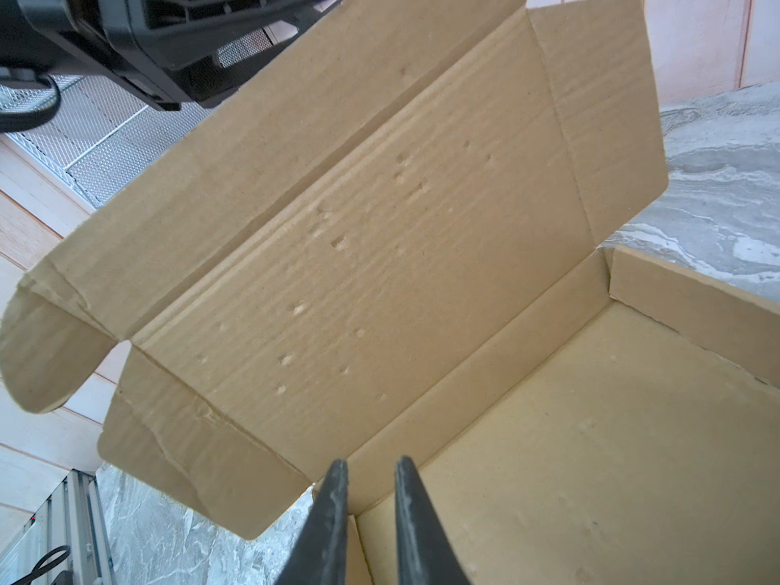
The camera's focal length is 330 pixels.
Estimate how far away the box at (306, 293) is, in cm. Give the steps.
Physical span: about 33.1 cm
Edges: (15, 293), (744, 293)
Apparent span = 744 - 15 = 729 px
Depth = focal length * physical span / apparent span = 330 * 33.1 / 729 = 15.0 cm
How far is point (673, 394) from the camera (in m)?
0.211
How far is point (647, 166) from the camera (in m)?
0.214
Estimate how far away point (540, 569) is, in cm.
19.3
